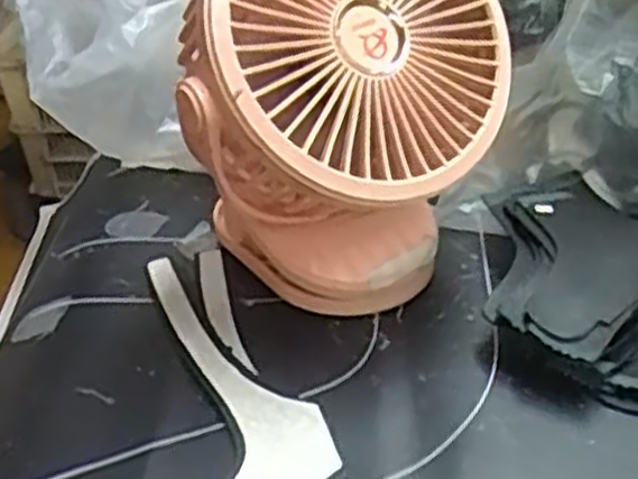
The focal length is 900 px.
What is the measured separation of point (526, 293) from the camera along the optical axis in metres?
0.351

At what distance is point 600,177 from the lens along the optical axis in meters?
0.418

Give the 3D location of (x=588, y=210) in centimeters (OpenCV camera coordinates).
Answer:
(12.0, -1.3, 39.8)

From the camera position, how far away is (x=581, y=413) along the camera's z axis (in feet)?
1.097

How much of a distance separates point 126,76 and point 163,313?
0.133 m

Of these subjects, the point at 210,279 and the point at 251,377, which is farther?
the point at 210,279

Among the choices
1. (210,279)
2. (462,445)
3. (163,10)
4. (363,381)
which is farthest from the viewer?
(163,10)

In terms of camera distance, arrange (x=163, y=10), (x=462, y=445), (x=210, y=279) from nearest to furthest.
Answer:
(x=462, y=445), (x=210, y=279), (x=163, y=10)

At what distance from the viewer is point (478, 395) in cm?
34.2

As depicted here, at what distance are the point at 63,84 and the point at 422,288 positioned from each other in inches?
8.58

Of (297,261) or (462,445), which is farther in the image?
(297,261)

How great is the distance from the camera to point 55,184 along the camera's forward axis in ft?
5.263

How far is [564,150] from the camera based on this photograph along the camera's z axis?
0.439 metres

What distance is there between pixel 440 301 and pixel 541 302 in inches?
2.32

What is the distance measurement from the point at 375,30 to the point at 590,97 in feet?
0.383

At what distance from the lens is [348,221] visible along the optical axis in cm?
39.3

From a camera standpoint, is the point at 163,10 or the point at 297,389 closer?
the point at 297,389

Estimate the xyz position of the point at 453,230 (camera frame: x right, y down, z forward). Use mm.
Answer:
(65, -4, 434)

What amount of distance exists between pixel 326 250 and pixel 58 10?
226mm

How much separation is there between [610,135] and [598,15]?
5.6 centimetres

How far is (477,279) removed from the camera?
0.405m

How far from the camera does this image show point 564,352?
13.14 inches

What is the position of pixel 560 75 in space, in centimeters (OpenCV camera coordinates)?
(10.8, -7.4, 40.2)
